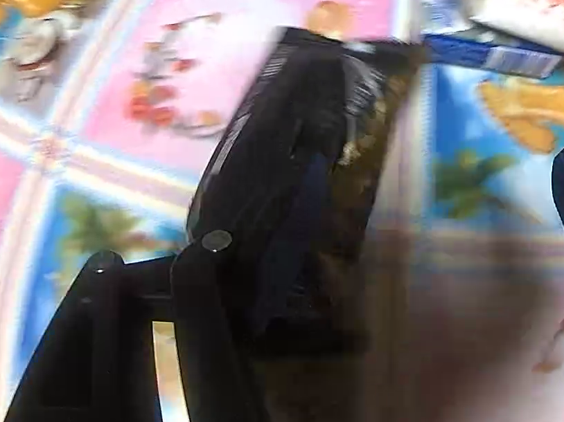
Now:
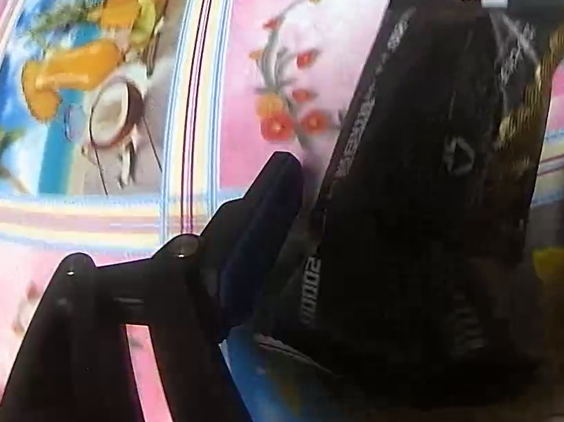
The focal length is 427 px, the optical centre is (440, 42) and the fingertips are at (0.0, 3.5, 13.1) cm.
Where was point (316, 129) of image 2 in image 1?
[164, 122]
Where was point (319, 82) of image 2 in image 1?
[184, 87]
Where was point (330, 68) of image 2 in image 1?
[198, 79]
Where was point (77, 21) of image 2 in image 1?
out of view
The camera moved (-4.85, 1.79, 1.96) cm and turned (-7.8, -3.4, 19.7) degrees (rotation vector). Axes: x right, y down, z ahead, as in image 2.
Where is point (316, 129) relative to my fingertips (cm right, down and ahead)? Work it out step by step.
In image 1: (164, 122)
Lens distortion: too large to triangulate
Depth by eye ≈ 13.8 cm
Right of the camera ≈ -4.2 cm
Down from the camera ≈ 2.9 cm
From the fingertips = (right, down, depth) − fingertips = (-4.2, 2.9, 13.8) − (0.0, 3.5, 13.1) = (-4.2, -0.6, 0.7) cm
Between the fingers? maybe
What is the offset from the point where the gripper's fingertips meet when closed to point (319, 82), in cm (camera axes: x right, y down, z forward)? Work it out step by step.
In image 1: (184, 87)
Lens distortion: too large to triangulate
Depth by eye ≈ 14.9 cm
Right of the camera ≈ -4.4 cm
Down from the camera ≈ 1.5 cm
From the fingertips = (right, down, depth) − fingertips = (-4.4, 1.5, 14.9) − (0.0, 3.5, 13.1) = (-4.4, -2.0, 1.8) cm
Between the fingers? no
